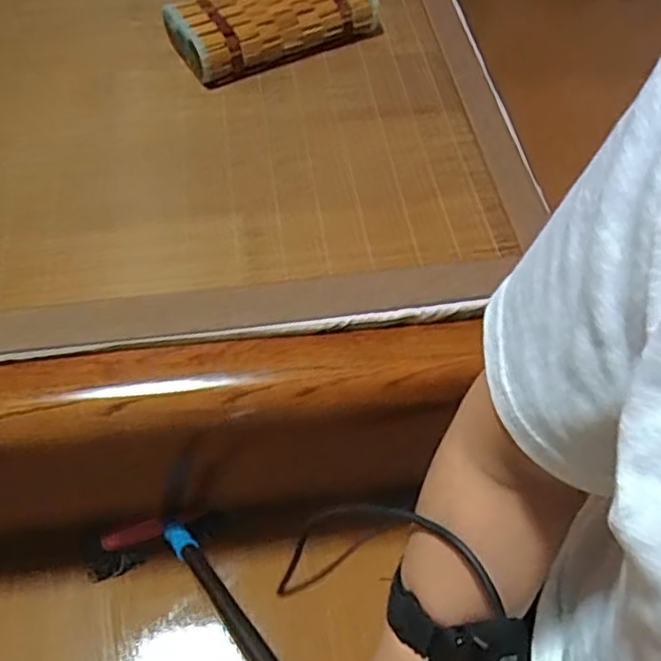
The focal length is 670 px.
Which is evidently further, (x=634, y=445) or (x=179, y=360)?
(x=179, y=360)

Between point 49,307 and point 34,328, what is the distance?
3.6 centimetres

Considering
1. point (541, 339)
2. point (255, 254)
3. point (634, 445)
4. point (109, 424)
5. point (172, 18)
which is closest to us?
point (634, 445)

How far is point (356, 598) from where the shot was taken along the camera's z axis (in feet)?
3.34

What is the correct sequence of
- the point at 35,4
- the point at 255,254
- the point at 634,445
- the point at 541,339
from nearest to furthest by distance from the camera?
the point at 634,445 → the point at 541,339 → the point at 255,254 → the point at 35,4

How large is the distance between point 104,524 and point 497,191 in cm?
80.8

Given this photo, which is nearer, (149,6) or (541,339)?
(541,339)

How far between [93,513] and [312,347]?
508 mm

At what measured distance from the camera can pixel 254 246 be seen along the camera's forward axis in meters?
0.91

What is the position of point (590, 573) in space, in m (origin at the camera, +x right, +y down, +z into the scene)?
(0.157, 0.146, 0.404)

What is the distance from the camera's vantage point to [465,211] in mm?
946

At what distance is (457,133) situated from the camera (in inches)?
41.89

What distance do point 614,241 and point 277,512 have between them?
1.02m

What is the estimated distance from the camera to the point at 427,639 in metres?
0.37

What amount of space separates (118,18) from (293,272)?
665mm

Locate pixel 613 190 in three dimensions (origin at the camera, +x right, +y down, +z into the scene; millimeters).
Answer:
(95, -47, 223)

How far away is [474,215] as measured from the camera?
3.102ft

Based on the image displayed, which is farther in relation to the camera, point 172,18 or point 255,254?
point 172,18

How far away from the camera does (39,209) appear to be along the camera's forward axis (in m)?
0.93

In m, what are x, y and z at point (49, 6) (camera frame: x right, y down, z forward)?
(-0.501, -0.579, 1.212)

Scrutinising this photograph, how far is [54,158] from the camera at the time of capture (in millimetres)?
982

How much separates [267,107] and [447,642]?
89.5cm

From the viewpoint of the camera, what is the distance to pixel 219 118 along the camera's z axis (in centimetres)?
105.1
